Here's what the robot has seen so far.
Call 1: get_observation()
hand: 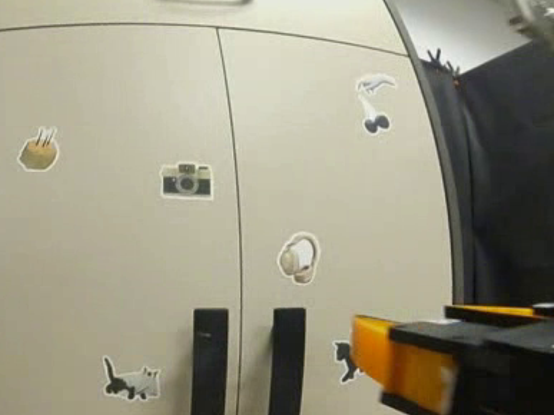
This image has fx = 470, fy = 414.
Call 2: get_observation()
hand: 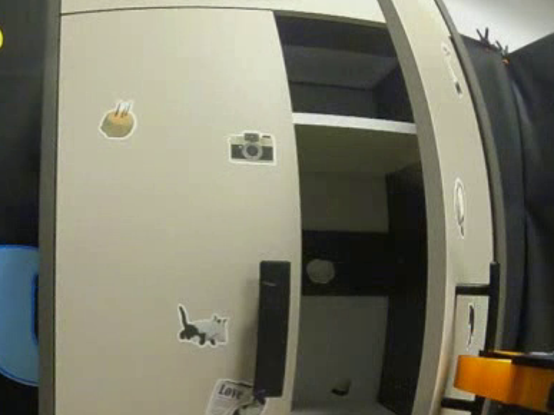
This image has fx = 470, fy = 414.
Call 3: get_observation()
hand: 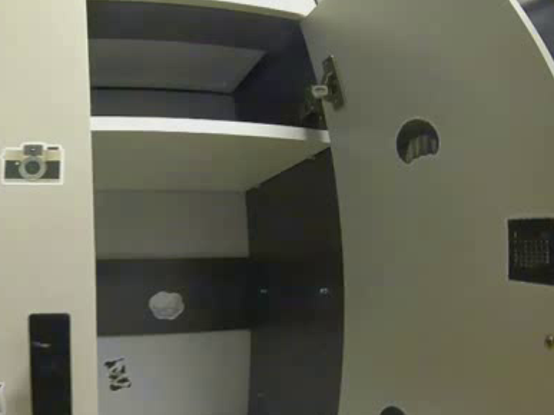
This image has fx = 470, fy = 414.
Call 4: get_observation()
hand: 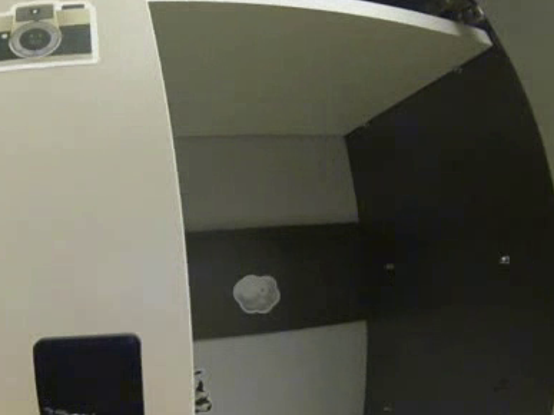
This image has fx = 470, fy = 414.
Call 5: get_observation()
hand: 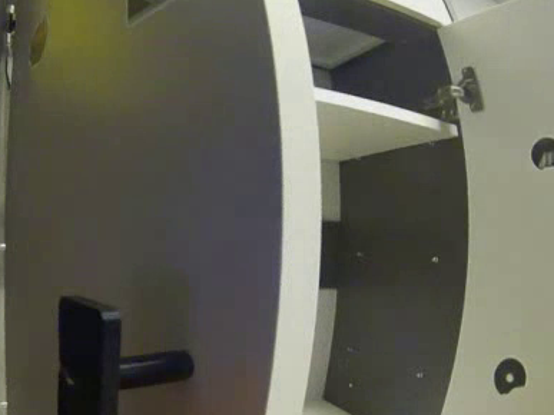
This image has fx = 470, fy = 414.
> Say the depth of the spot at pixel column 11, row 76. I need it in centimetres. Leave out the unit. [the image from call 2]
82.2
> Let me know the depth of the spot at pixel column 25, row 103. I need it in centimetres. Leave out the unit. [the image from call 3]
33.4
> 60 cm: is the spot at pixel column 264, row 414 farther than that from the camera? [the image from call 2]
No.
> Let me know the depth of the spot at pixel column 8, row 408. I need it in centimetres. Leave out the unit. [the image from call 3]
27.2
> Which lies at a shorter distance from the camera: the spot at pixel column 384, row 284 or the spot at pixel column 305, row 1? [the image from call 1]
spot at pixel column 384, row 284
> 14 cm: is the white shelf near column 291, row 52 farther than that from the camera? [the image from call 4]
Yes.
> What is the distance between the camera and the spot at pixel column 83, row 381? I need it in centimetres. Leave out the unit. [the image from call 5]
9.0
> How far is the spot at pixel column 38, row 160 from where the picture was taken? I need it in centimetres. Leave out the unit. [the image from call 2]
80.8
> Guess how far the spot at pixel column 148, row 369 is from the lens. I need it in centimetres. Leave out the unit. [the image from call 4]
14.7
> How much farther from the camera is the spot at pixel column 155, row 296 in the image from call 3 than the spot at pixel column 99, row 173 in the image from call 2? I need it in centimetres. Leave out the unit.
17.9
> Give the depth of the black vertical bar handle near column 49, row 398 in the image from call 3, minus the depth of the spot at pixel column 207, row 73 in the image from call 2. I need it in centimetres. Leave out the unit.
-24.1
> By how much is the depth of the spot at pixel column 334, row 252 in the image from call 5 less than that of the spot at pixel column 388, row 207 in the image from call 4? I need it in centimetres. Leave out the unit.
23.8
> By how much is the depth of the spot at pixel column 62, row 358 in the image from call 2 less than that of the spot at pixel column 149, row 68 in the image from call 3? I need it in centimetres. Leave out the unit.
18.3
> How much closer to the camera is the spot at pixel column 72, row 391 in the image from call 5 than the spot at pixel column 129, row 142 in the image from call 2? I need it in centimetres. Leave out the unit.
37.2
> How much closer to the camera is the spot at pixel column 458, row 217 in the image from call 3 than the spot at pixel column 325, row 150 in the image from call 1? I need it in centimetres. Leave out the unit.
17.8
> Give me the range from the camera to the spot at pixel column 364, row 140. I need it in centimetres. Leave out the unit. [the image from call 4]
50.3
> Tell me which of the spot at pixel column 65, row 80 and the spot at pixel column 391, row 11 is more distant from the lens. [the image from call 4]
spot at pixel column 391, row 11
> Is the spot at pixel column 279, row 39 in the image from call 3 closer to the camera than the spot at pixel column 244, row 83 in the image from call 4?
No.
